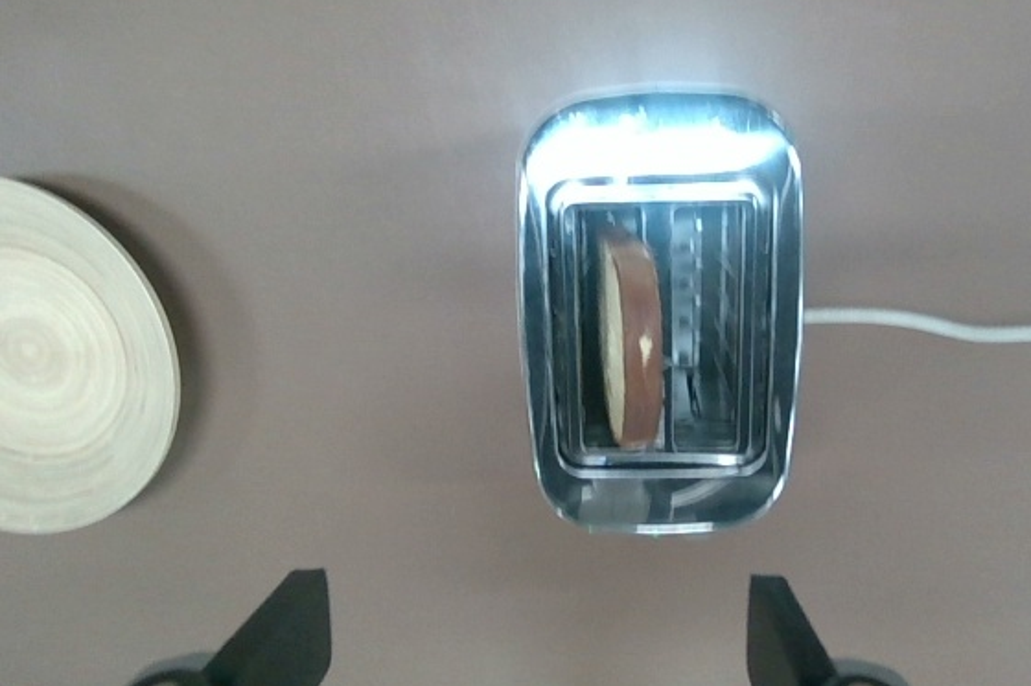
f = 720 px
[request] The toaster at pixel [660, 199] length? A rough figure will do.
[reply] around 10 inches
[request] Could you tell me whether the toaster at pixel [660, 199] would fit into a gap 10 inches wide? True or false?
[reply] true
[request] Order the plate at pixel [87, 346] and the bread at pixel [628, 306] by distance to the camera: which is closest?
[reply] the bread
